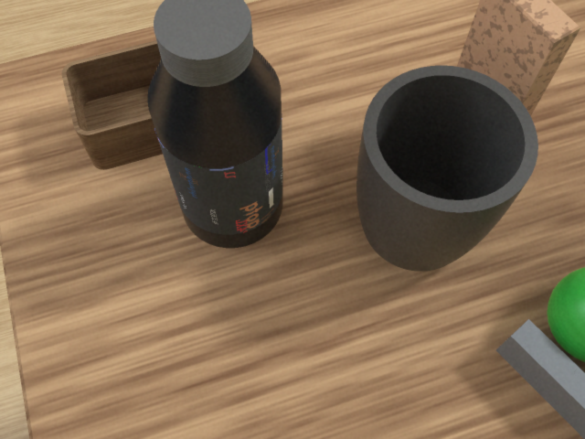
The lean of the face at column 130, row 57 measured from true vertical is 0 degrees.
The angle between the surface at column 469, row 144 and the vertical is 4 degrees.
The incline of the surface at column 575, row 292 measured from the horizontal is 50 degrees.
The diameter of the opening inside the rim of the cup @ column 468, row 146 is 5.4cm.
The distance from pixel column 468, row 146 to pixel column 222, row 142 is 11.6cm.
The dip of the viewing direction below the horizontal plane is 64 degrees.
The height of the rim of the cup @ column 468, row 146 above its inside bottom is 7.0cm.
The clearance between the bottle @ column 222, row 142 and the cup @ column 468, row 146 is 3.0cm.
